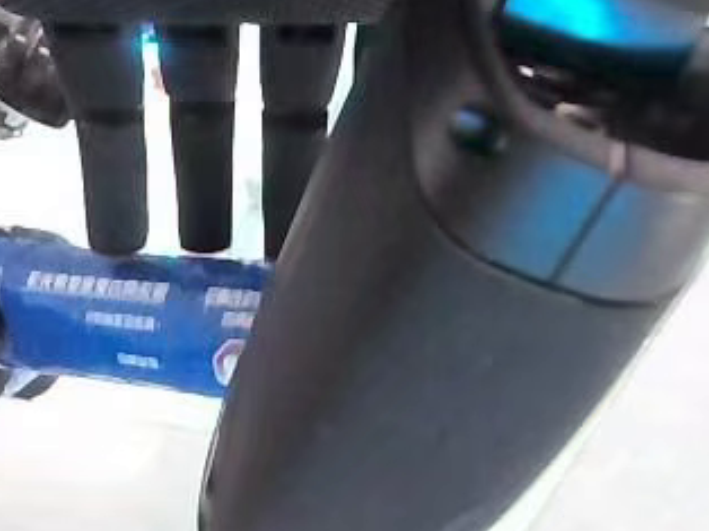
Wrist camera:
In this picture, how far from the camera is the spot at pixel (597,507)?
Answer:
Looks like 68.4 cm.
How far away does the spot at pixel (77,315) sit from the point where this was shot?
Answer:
Its depth is about 15.5 cm.
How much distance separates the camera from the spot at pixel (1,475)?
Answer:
51.6 cm from the camera.
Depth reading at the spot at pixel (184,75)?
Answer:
The camera is 13.0 cm from the spot at pixel (184,75).
